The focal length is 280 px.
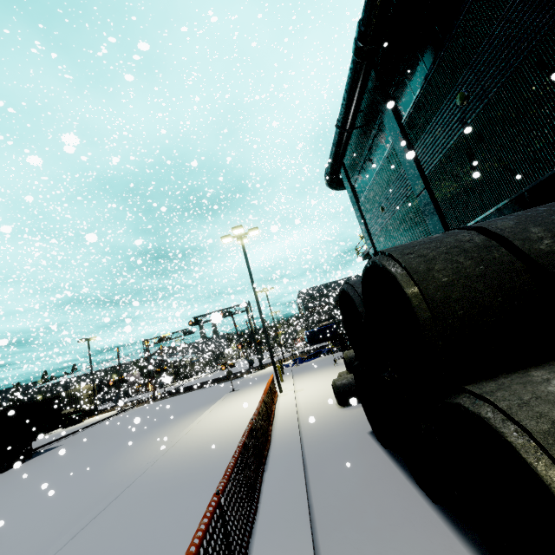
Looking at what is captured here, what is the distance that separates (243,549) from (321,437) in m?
4.24

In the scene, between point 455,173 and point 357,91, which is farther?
point 357,91

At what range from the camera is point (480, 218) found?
9.79m

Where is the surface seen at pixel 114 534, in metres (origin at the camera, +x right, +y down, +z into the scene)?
(-3.23, 5.08, 5.48)

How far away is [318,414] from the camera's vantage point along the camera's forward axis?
10.1 m

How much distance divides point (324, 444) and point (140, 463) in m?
7.86

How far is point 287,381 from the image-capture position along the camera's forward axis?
19344 mm

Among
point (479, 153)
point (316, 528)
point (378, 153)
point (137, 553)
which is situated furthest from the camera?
point (378, 153)

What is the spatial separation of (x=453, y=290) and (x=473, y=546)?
120 inches

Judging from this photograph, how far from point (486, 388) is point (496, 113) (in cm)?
957

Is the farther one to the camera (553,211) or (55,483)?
(55,483)

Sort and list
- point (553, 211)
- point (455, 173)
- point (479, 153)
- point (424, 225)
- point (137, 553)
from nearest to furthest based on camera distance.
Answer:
point (553, 211) → point (137, 553) → point (479, 153) → point (455, 173) → point (424, 225)

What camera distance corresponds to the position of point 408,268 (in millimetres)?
3215

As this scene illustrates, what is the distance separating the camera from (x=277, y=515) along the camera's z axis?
15.2 feet

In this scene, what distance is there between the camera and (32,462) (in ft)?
56.7

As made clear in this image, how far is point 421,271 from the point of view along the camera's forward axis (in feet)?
10.4

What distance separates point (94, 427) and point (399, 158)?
108ft

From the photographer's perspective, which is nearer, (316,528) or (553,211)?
(553,211)

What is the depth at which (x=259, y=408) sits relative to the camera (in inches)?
316

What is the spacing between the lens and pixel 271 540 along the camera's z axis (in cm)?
405

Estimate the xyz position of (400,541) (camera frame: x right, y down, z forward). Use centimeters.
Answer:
(159, 343, 360)

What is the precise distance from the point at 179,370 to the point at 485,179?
7932 cm

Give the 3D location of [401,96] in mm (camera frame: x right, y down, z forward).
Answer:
(5725, -8318, 12766)
